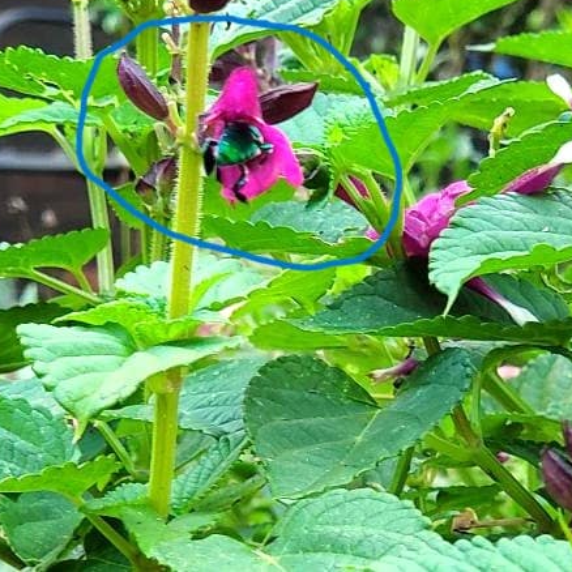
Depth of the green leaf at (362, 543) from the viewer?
That's 28.6 cm.

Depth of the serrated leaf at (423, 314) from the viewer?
That's 33.1 cm.

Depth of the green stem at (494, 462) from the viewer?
That's 33.4 cm.

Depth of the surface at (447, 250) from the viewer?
That's 30.2 cm.

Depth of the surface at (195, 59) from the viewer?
That's 29.7 cm.

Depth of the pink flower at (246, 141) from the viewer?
That's 30.5 cm.

